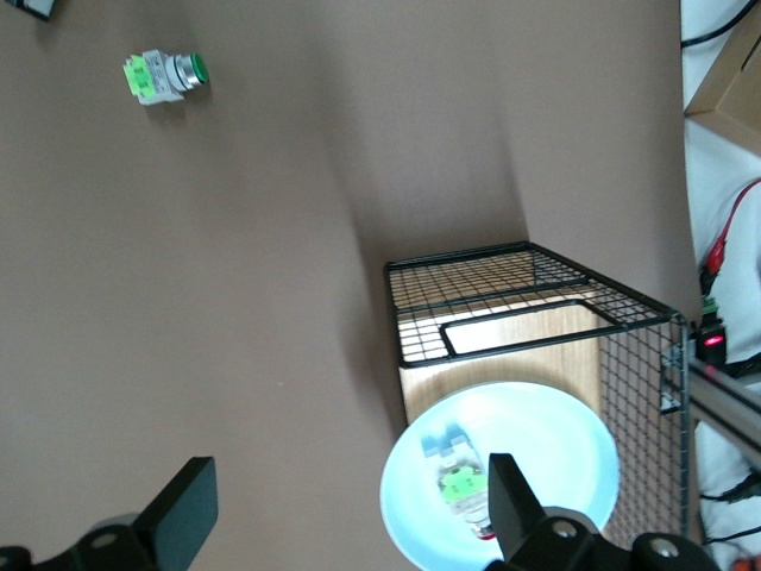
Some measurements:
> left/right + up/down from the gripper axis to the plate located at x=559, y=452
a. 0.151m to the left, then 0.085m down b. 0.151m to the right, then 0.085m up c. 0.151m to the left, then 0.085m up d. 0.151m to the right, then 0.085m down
d. 0.151m to the right, then 0.085m down
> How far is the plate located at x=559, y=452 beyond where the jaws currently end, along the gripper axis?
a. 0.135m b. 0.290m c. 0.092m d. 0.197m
d. 0.197m
